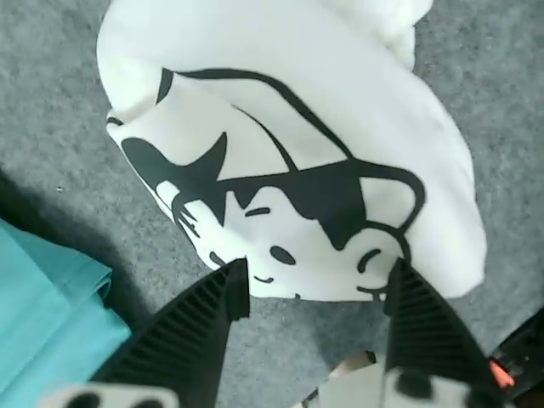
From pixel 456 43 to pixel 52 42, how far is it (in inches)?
7.96

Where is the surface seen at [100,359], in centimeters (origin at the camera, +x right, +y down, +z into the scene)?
(-8.9, 8.1, 20.2)

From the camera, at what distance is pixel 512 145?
0.199 m

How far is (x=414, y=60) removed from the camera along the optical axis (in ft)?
0.622

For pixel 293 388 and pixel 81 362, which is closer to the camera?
pixel 81 362

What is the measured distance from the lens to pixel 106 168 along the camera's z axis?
213mm

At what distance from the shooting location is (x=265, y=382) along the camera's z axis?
24.2cm

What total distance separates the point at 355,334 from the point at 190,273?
105mm

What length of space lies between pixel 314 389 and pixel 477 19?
22.2 cm

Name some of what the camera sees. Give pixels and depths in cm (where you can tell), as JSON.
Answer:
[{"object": "white shirt", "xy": [289, 144]}, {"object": "teal shirt", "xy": [38, 310], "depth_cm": 18.8}]

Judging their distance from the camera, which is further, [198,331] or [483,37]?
[483,37]

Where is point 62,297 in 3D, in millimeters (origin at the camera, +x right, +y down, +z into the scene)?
(-103, 46, 190)

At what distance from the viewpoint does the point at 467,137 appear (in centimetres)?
19.9

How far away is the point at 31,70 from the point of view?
201 mm

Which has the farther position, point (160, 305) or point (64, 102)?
point (160, 305)

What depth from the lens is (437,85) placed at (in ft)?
0.632

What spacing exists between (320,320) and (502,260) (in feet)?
0.356

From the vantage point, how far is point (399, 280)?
0.116m
